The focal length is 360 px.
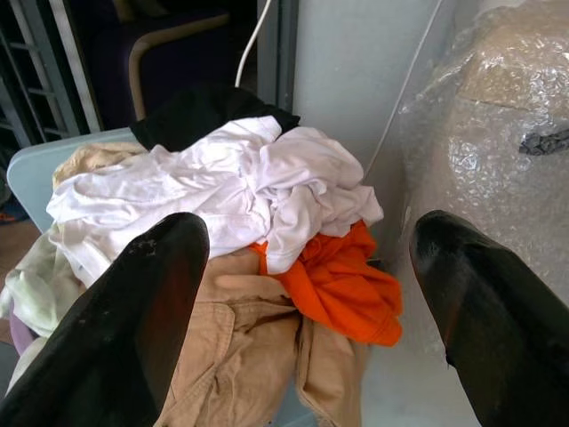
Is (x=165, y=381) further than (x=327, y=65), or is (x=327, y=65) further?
(x=327, y=65)

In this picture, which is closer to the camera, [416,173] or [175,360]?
[175,360]

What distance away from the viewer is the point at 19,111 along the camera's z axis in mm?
1117

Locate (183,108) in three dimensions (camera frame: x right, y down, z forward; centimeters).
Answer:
(-13.7, -13.7, 46.9)

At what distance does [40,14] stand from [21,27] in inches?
2.94

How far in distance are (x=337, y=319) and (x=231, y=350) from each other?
9.3cm

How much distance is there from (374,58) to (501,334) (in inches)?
34.24

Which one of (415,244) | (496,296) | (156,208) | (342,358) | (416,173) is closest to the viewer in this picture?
(496,296)

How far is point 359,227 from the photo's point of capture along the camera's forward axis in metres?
0.399

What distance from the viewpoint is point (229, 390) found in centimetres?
23.8

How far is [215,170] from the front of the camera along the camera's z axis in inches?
15.27

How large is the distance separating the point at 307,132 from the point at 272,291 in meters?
0.235

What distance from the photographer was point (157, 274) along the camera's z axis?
68 mm

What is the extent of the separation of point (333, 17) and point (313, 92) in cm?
17.5

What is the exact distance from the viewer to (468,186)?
12.88 inches

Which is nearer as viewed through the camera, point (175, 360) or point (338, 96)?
point (175, 360)

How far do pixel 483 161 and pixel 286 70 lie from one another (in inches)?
25.51

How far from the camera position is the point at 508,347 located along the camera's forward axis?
0.201 ft

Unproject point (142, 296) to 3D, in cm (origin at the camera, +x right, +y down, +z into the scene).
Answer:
(-2.6, 1.5, 6.3)

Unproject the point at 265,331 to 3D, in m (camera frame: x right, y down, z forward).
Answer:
(-0.017, 0.085, 0.260)

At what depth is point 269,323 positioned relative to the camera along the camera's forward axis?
10.62 inches

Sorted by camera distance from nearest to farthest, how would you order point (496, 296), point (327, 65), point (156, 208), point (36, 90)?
point (496, 296) < point (156, 208) < point (327, 65) < point (36, 90)

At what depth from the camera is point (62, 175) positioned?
43.3cm
